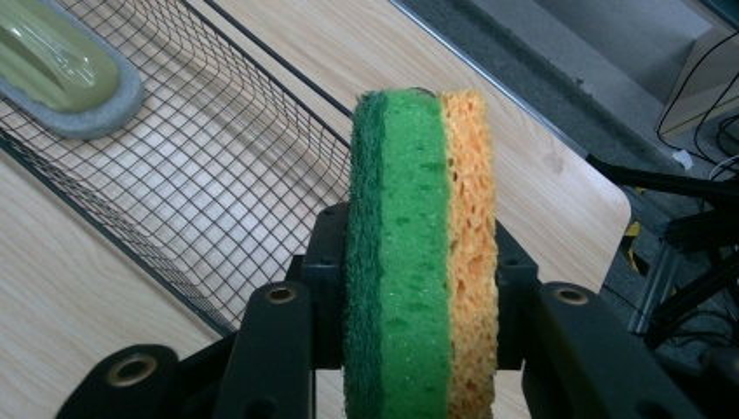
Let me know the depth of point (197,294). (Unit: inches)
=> That's 11.2 in.
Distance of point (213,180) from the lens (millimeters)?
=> Maybe 311 mm.
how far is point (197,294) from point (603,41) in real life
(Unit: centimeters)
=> Estimated: 162.9 cm.
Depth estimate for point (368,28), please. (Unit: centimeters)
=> I'd estimate 39.4 cm.
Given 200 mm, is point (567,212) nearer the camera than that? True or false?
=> False.
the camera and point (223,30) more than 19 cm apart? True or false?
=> True.
